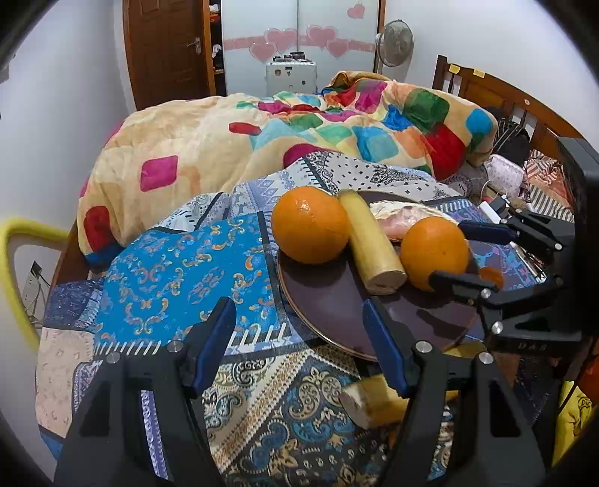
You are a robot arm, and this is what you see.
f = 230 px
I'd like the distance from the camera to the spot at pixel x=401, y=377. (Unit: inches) 2.4
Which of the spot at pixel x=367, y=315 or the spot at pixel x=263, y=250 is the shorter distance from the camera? spot at pixel x=367, y=315
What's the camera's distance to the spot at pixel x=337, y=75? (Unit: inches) 33.8
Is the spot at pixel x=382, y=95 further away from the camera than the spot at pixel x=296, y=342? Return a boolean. true
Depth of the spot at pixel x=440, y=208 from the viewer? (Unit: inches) 10.6
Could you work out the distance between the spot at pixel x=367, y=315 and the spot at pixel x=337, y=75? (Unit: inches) 43.8
